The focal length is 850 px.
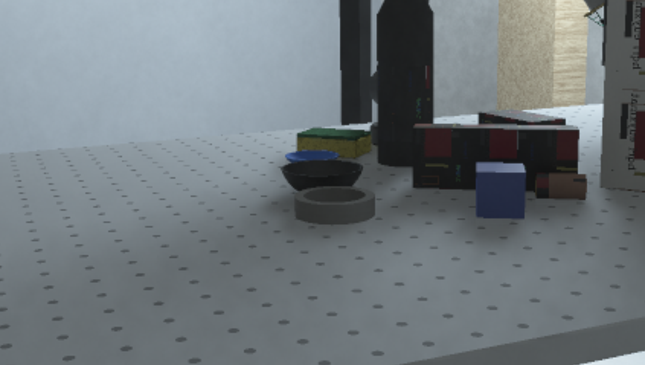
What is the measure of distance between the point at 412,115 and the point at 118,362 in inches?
30.04

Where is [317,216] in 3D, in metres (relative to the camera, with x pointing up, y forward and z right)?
(-0.039, 0.996, -0.006)

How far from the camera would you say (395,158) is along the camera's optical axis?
1.313 meters

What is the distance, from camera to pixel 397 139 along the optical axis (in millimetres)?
1306

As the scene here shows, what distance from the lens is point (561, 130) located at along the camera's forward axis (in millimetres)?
1112

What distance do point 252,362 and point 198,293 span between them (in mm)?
160

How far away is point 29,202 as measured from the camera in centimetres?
112.9

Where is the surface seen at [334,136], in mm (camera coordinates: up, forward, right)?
(76, 1394, 20)

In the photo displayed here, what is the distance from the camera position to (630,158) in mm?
1126

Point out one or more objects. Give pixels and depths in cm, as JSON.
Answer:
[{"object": "box", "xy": [468, 144], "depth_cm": 114.2}, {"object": "bottle", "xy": [403, 66], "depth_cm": 127.9}, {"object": "sponge", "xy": [336, 141], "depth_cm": 139.4}]

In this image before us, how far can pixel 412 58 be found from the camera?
1.276 m

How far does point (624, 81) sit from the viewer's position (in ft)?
3.645

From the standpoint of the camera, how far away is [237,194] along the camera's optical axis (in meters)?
1.152
